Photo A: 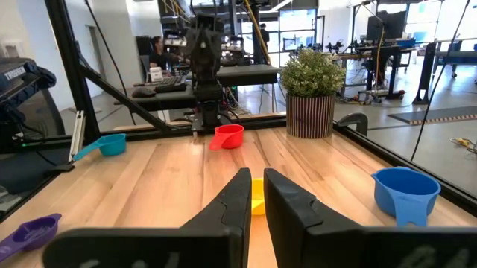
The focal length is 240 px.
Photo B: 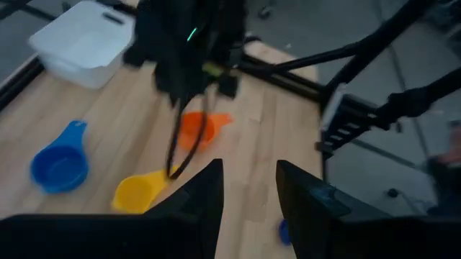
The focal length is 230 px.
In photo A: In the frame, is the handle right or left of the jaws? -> right
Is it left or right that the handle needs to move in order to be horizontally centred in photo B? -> right
